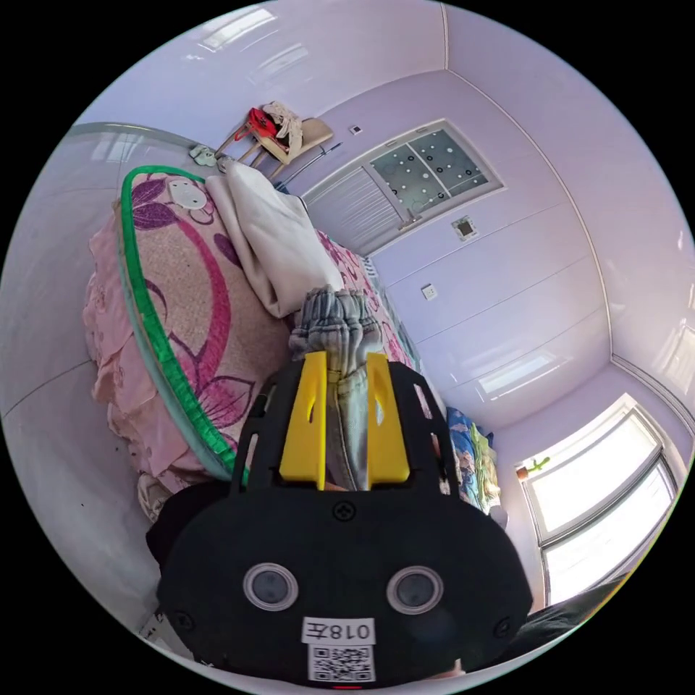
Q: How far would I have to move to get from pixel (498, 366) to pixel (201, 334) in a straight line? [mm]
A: ~2447 mm
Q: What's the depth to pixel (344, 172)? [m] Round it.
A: ~1.65 m
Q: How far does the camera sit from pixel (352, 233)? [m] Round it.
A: ~1.86 m
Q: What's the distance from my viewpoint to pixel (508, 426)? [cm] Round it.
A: ~200 cm
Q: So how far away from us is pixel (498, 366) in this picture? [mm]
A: ~1860 mm
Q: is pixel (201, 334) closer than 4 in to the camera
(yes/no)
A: no
